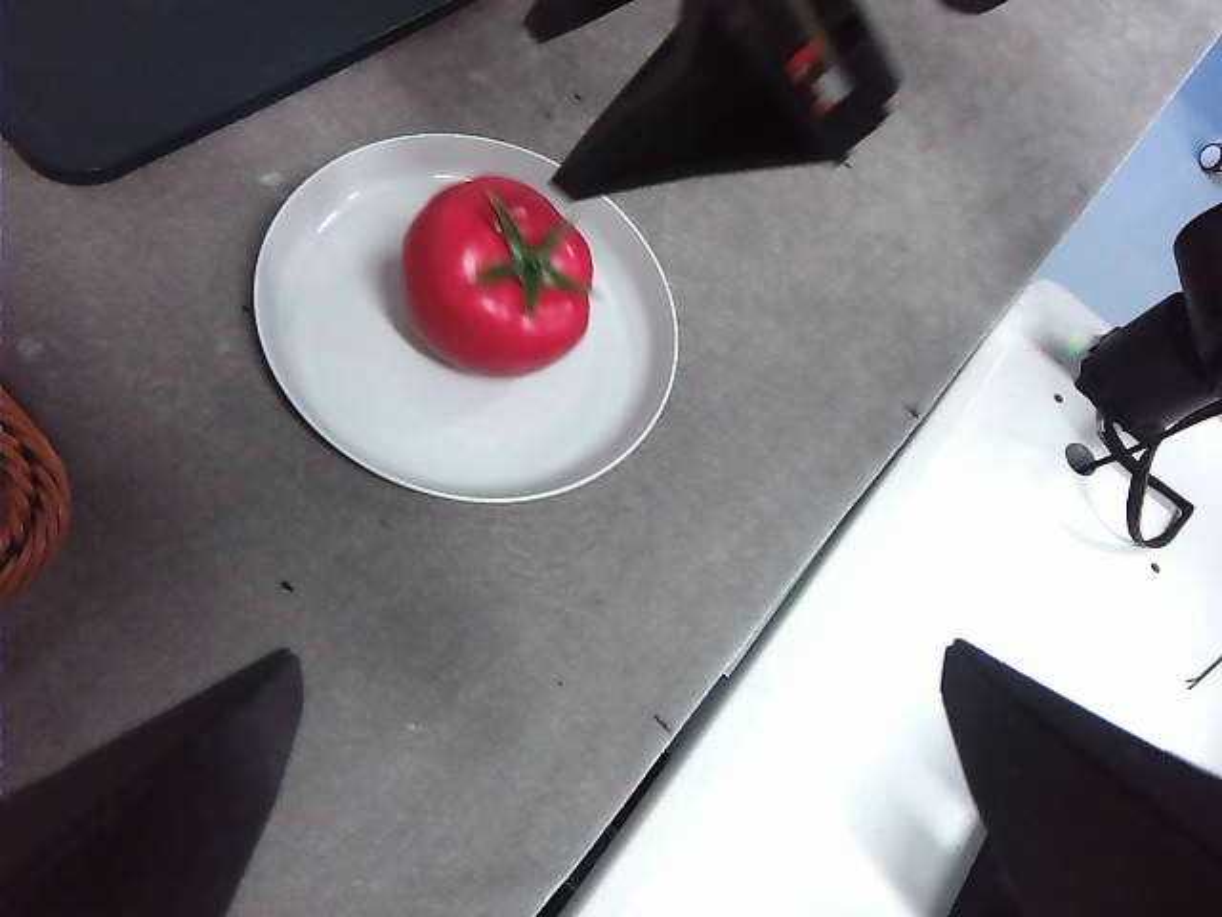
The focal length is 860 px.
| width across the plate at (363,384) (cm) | 18.8 |
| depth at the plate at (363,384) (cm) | 37.3 |
